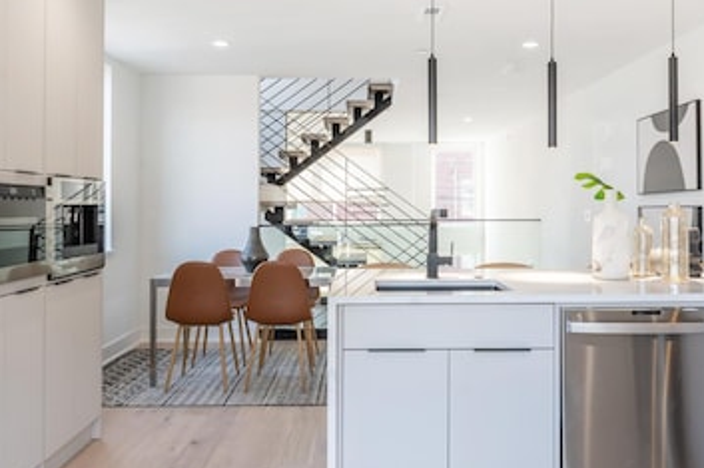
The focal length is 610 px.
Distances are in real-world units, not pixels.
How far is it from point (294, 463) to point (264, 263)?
1642 millimetres

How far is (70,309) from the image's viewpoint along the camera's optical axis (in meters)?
3.11

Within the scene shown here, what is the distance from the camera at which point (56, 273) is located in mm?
2942

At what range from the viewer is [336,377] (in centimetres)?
229

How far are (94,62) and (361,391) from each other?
238 cm

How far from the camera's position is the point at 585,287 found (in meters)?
2.43

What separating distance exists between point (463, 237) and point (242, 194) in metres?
3.88

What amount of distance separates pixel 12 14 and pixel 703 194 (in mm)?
4270

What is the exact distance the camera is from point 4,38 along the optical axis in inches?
100

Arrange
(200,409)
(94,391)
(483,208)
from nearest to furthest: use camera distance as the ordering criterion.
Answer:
(94,391) < (200,409) < (483,208)

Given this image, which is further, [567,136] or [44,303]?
[567,136]

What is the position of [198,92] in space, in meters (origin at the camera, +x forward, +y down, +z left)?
(5.86, -1.36, 1.46)

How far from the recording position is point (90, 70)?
3.34m

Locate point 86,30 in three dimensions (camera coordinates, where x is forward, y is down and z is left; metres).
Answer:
(3.28, -1.09, 1.41)

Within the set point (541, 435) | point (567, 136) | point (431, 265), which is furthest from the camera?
point (567, 136)

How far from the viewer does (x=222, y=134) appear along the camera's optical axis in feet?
19.2

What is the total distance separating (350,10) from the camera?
13.0 ft

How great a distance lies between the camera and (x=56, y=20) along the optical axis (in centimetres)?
298

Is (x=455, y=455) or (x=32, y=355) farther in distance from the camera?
(x=32, y=355)

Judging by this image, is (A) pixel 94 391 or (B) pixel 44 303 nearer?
(B) pixel 44 303

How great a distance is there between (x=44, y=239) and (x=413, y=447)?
6.18ft

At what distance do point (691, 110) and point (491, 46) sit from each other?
5.17 feet

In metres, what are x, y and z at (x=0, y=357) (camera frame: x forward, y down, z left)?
(2.52, 0.49, 1.40)
